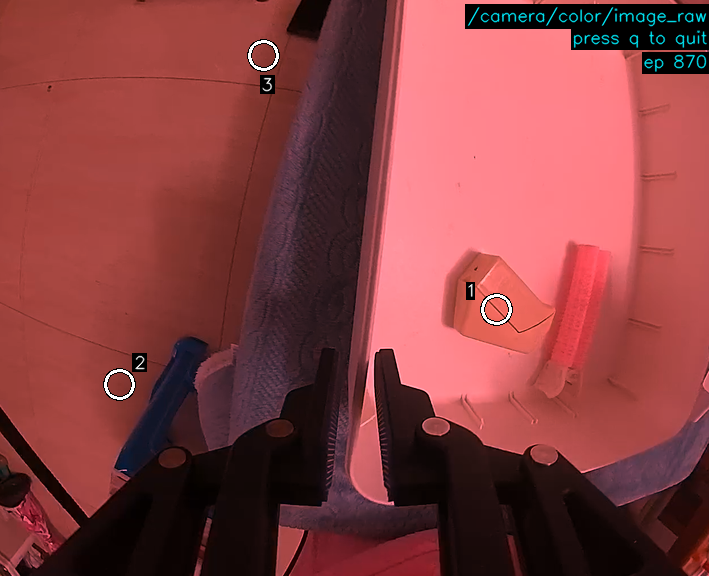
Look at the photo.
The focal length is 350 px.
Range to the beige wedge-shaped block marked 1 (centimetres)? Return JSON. {"answer_cm": 18.1}
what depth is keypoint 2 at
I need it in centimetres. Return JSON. {"answer_cm": 81.0}
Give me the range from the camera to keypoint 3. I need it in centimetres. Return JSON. {"answer_cm": 74.7}
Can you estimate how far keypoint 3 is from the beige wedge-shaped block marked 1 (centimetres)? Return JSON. {"answer_cm": 89.8}
